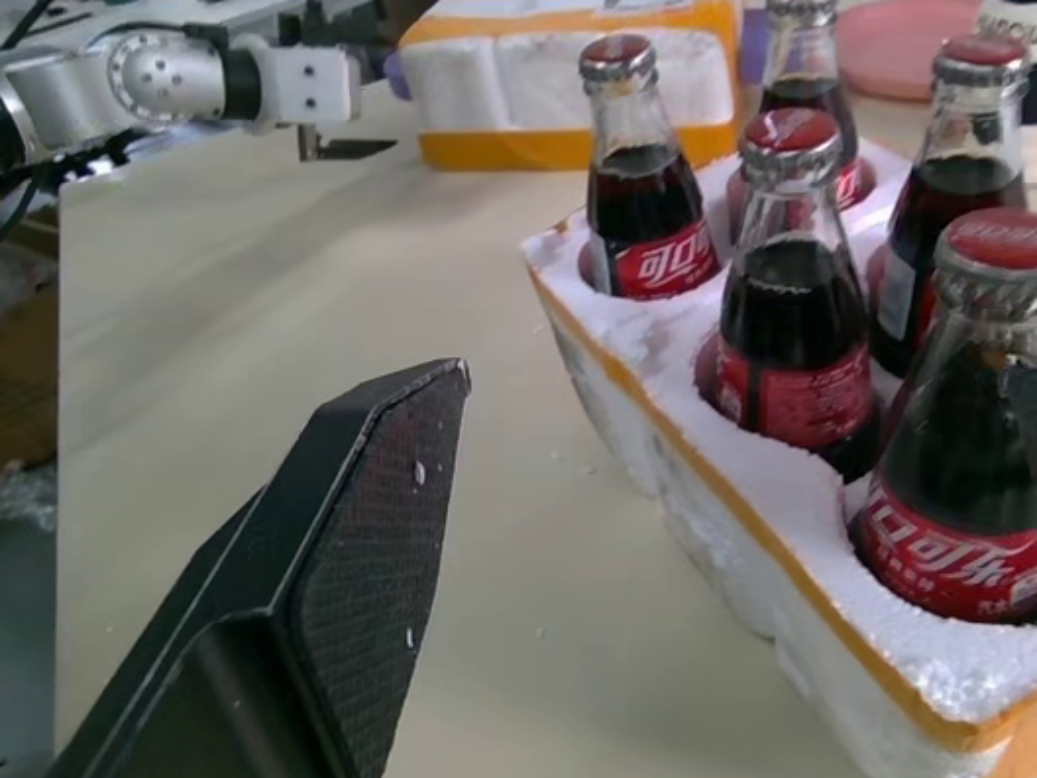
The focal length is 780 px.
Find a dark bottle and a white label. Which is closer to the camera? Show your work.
Dark bottle: pixel (792, 380), depth ≈ 24.6 cm
White label: pixel (900, 279), depth ≈ 27.9 cm
Comparison: 24.6 < 27.9
Closer: dark bottle
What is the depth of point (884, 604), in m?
0.189
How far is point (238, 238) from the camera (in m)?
0.584
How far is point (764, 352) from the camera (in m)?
0.244
